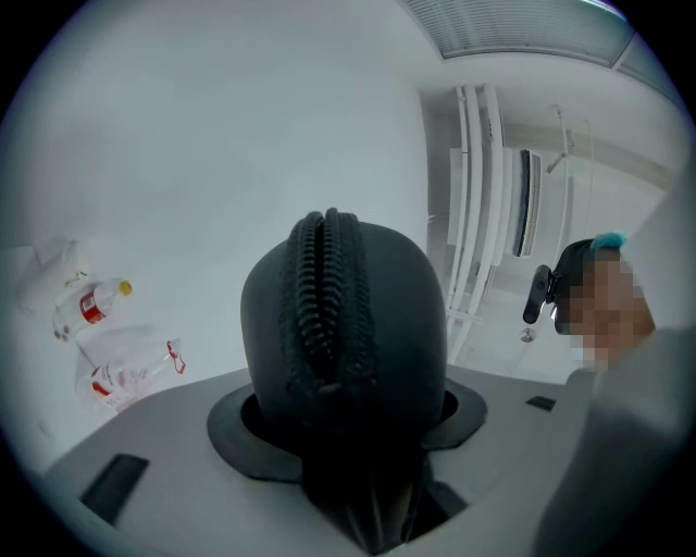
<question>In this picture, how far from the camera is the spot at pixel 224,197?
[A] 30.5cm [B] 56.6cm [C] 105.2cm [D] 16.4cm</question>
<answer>A</answer>
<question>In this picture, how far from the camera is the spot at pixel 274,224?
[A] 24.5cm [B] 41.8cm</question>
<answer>B</answer>
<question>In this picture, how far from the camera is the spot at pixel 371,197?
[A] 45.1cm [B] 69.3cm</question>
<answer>B</answer>
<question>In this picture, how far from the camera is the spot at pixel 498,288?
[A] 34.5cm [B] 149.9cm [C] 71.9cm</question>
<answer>B</answer>
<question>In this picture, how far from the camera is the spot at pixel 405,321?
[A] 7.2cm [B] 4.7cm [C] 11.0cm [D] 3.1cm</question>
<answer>A</answer>
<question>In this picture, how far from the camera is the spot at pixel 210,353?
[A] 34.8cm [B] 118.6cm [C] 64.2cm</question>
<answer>A</answer>
